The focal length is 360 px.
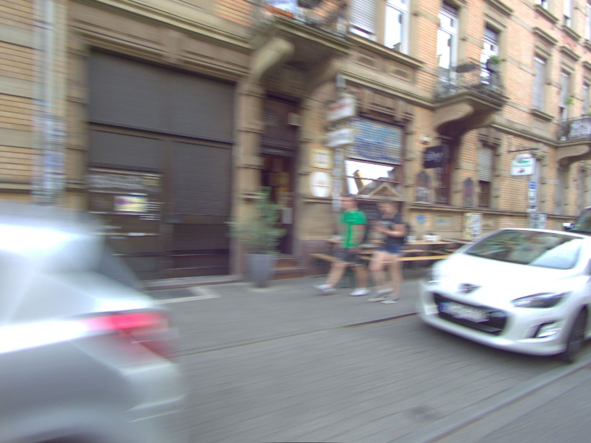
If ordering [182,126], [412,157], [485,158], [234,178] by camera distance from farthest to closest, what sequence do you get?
[485,158]
[412,157]
[234,178]
[182,126]

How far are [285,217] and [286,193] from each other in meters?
0.52

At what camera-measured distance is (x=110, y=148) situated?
238 inches

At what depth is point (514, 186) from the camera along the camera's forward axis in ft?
42.2

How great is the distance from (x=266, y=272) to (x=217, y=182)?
7.23 ft

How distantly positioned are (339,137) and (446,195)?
5.16 meters

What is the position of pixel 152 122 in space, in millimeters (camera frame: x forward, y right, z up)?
(6269, -2437, 1616)

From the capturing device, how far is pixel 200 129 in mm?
6780

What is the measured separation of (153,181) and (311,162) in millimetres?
3256

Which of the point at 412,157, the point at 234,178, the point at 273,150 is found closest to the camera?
the point at 234,178

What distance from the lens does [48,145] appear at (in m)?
5.33

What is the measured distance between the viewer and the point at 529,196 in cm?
1229

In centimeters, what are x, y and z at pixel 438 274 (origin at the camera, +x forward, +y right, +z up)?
(464, 184, -66)

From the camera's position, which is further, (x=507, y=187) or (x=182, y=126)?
(x=507, y=187)

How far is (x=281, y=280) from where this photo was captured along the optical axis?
699cm

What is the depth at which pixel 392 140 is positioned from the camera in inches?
379

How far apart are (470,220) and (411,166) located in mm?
2844

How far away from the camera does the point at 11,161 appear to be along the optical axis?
5.12m

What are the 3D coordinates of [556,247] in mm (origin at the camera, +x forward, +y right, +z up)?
(6069, 4436, -424)

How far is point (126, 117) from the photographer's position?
6083 millimetres

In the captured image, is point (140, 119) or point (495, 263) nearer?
point (495, 263)

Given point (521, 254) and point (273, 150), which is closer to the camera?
point (521, 254)

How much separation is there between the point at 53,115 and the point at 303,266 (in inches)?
192
